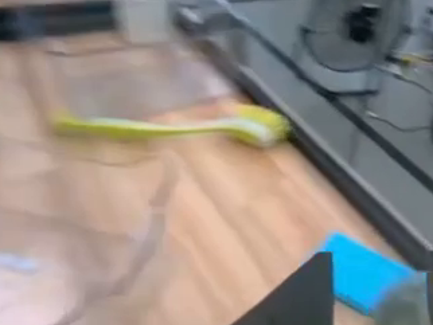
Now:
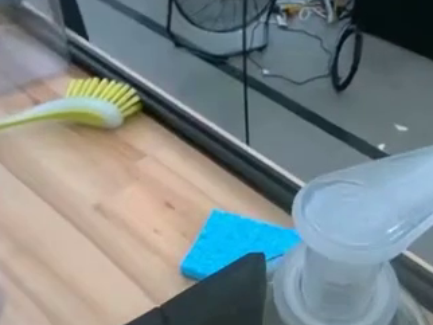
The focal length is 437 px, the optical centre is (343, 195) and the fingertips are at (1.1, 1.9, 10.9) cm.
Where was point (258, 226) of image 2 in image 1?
[369, 253]
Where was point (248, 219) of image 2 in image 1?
[361, 245]
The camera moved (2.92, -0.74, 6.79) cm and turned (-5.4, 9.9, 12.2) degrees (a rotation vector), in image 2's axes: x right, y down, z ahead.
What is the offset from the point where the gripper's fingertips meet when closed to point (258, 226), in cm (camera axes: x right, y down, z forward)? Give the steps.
Match in image 1: (369, 253)
Lens distortion: small
Corrected for the turn = (369, 253) rotated by (5.4, -9.9, -12.2) degrees = (301, 213)
Shift in x = 301 - 258 = 43 px
Pixels from centre = 301 - 343 = -42 px
Depth = (focal length * move right - pixels from centre * move ahead) / shift = (437 * 2.92 - (-42) * 6.79) / 43 = (1276.04 - (-285.18)) / 43 = 1561.22 / 43 = 36.3 cm
Right of the camera = (x - centre x) * depth / focal length = (258 - 343) * 36.3 / 437 = -7.1 cm
Down from the camera = (y - centre y) * depth / focal length = (226 - 195) * 36.3 / 437 = 2.6 cm
Offset = (right, down, depth) - fingertips = (-7.1, 2.6, 36.3) - (1.1, 1.9, 10.9) = (-8.2, 0.7, 25.4) cm
Between the fingers? no
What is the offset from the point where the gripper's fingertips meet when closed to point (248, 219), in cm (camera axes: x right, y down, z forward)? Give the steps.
Match in image 1: (361, 245)
Lens distortion: small
Corrected for the turn = (361, 245) rotated by (5.4, -9.9, -12.2) degrees = (292, 207)
Shift in x = 292 - 248 = 44 px
Pixels from centre = 292 - 343 = -51 px
Depth = (focal length * move right - pixels from centre * move ahead) / shift = (437 * 2.92 - (-51) * 6.79) / 44 = (1276.04 - (-346.29)) / 44 = 1622.33 / 44 = 36.9 cm
Right of the camera = (x - centre x) * depth / focal length = (248 - 343) * 36.9 / 437 = -8.0 cm
Down from the camera = (y - centre y) * depth / focal length = (219 - 195) * 36.9 / 437 = 2.0 cm
Offset = (right, down, depth) - fingertips = (-8.0, 2.0, 36.9) - (1.1, 1.9, 10.9) = (-9.1, 0.1, 26.0) cm
Between the fingers? no
